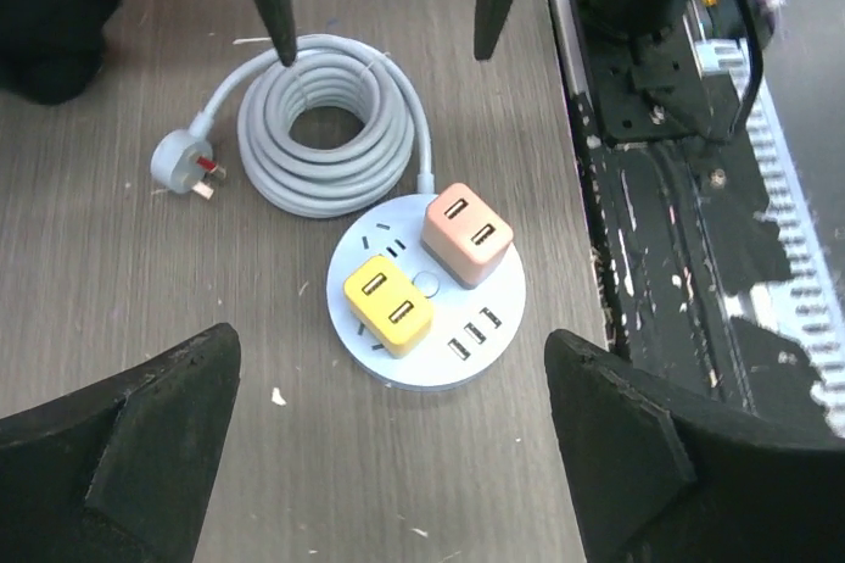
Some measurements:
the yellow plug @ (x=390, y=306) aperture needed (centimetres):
3
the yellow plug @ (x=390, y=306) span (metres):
0.04
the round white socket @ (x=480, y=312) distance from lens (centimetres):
28
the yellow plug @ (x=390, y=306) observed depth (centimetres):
24
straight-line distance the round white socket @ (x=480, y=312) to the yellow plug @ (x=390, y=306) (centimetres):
7
